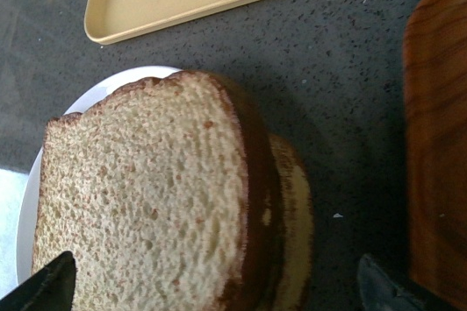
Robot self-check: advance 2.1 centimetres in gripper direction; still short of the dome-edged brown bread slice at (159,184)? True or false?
true
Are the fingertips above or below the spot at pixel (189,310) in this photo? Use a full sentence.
The fingertips appear above the spot at pixel (189,310) in the photo.
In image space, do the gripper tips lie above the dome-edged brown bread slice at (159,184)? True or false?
False.
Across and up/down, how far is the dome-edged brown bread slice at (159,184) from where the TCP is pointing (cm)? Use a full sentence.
To center the dome-edged brown bread slice at (159,184) on the tool axis, the gripper moves 1.9 centimetres to the left and 0.3 centimetres up.
